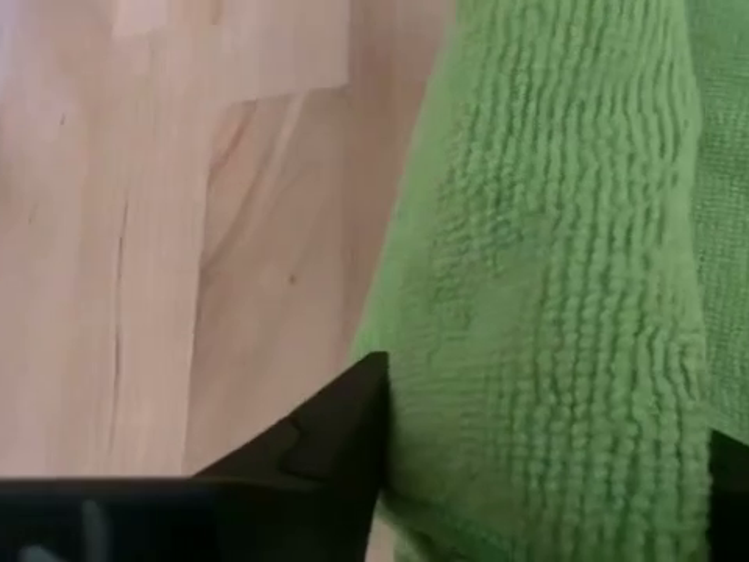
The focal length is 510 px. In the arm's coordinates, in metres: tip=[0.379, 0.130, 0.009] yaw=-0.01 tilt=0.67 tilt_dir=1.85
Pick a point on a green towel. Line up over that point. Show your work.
Green towel: pixel (557, 375)
Where the gripper would land: (475, 370)
Gap right in the image ≈ 0.016 m
Gap up in the image ≈ -0.005 m
Image right, in the arm's axes = (cos(yaw), sin(yaw)) = (cos(-0.01), sin(-0.01)) = (1.000, -0.010)
Image up, in the arm's axes = (-sin(yaw), cos(yaw)) = (0.010, 1.000)
Move = gap right * image right + gap up * image up = 0.016 * (1.000, -0.010) + (-0.005) * (0.010, 1.000) = (0.016, -0.005) m
New position = tip + move = (0.379, 0.130) + (0.016, -0.005) = (0.395, 0.125) m
Length of the move = sqrt(0.016^2 + (-0.005)^2) = 0.017 m
Lined up before moving (within 0.02 m)? 0.017 < 0.02, so yes
